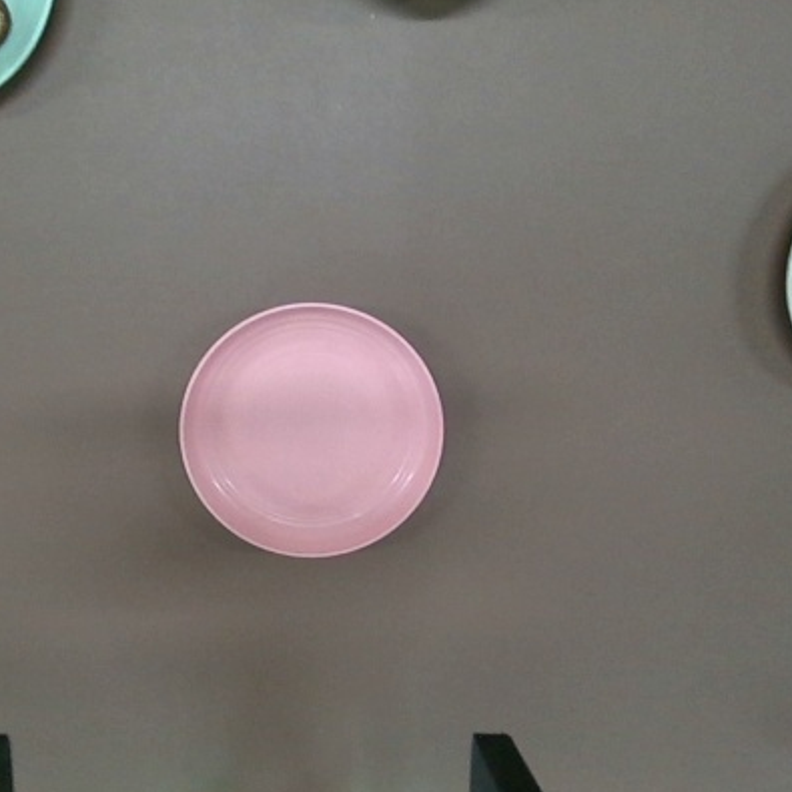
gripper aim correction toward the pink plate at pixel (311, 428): Right: 24 mm / up: 46 mm
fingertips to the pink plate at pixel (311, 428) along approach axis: 447 mm
